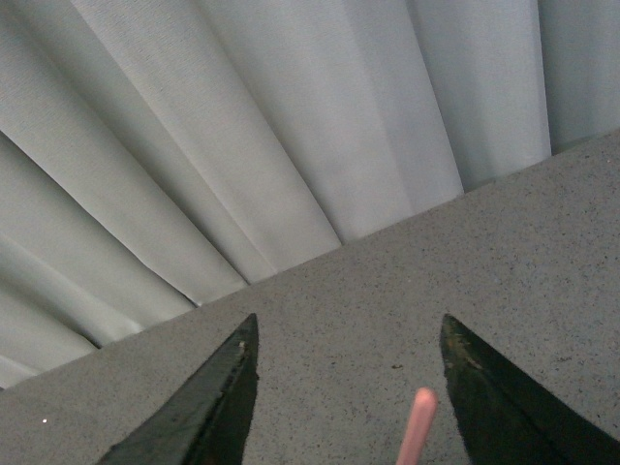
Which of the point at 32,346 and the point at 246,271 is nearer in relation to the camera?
the point at 246,271

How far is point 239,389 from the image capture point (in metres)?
0.079

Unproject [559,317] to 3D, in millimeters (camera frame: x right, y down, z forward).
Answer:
(212, 68, 324)

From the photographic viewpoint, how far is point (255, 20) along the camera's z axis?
0.351 m

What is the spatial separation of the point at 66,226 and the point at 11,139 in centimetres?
10.5

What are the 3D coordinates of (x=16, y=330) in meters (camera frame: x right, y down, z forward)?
(-0.422, 0.135, 0.549)

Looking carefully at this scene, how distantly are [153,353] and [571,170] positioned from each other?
0.567 metres

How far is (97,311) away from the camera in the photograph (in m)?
0.550

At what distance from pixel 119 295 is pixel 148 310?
1.83 inches

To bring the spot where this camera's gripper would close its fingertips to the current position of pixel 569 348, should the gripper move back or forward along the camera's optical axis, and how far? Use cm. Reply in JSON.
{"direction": "forward", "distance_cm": 20.5}

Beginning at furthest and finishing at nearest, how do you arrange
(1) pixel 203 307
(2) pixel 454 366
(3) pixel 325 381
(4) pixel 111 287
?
(1) pixel 203 307, (4) pixel 111 287, (3) pixel 325 381, (2) pixel 454 366

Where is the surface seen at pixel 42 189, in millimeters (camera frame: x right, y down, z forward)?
(-284, -51, 405)

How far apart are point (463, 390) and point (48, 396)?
673mm

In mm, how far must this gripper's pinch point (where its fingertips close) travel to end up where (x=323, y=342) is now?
329

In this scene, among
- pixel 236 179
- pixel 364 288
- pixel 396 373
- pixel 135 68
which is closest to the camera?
pixel 135 68

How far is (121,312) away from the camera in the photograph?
1.791 feet

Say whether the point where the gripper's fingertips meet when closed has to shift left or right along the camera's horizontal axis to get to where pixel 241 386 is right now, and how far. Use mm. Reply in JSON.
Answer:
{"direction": "left", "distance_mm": 22}

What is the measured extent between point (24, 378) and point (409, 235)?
645mm

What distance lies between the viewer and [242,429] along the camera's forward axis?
8.5cm

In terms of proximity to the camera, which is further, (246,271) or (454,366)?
(246,271)

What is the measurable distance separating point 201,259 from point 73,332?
27.6 centimetres

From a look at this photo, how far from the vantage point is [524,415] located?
6.6 centimetres

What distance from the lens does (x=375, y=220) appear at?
49.8cm

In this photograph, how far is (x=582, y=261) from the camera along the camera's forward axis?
0.349 meters

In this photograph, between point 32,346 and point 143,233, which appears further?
point 32,346

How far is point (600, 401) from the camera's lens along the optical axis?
27.3cm

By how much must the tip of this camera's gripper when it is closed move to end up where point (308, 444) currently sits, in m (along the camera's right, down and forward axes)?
(-0.009, 0.165, 0.247)
